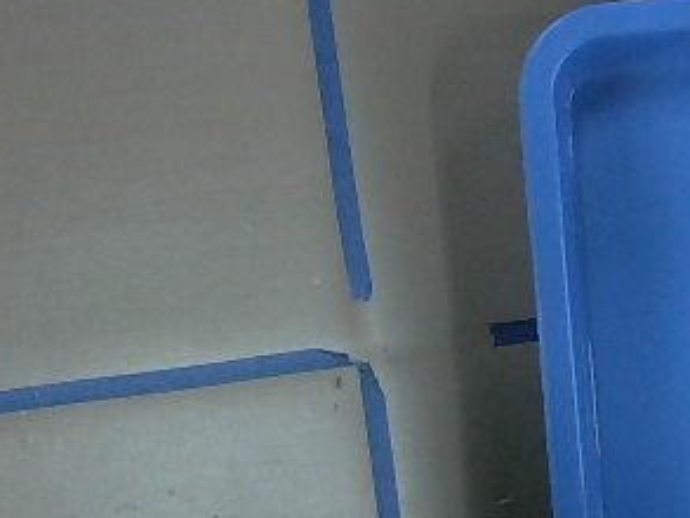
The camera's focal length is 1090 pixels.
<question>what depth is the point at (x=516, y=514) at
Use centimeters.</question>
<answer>about 48.6 centimeters</answer>
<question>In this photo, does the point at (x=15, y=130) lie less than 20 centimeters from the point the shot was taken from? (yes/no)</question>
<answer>no</answer>
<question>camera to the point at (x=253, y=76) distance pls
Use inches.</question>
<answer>about 19.3 inches</answer>
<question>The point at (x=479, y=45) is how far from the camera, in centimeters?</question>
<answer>about 48.4 centimeters</answer>
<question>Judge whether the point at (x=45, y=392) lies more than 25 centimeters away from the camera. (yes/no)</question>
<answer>yes</answer>
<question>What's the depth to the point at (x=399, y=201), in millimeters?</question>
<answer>about 488 millimeters</answer>
